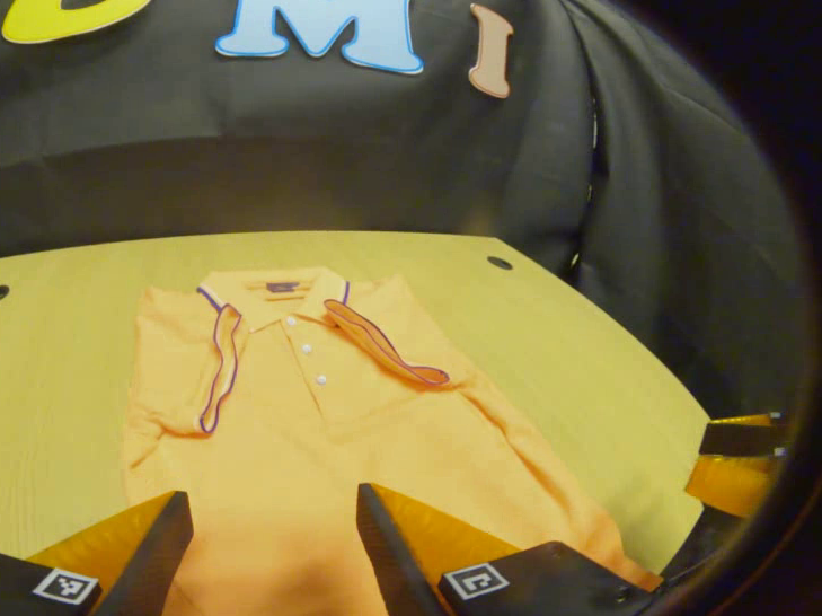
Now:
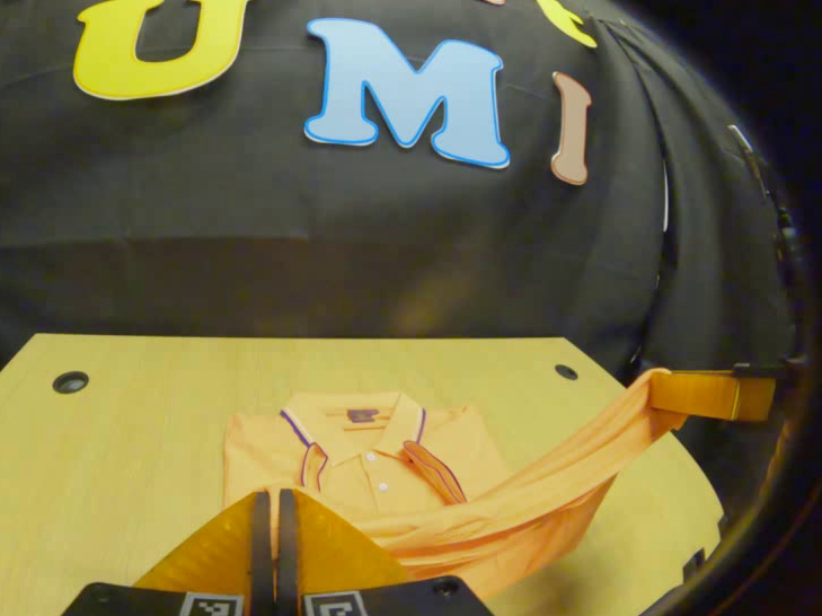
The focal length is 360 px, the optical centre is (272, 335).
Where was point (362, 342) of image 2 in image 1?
[282, 238]
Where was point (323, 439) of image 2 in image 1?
[238, 304]
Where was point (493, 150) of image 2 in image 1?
[405, 59]
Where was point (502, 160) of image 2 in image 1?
[415, 67]
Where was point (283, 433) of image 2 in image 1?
[198, 304]
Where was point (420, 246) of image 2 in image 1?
[333, 142]
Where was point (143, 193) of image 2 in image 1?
[60, 114]
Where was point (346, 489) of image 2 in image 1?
[267, 352]
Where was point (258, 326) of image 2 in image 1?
[176, 229]
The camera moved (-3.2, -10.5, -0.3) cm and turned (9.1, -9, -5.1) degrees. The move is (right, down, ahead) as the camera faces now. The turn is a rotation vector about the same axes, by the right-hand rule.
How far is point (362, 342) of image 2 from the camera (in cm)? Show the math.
Same point in image 1: (282, 238)
Lens distortion: too large to triangulate
Depth by eye ≈ 63.6 cm
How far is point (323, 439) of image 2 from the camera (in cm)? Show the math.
Same point in image 1: (238, 304)
Lens distortion: too large to triangulate
Depth by eye ≈ 39.6 cm
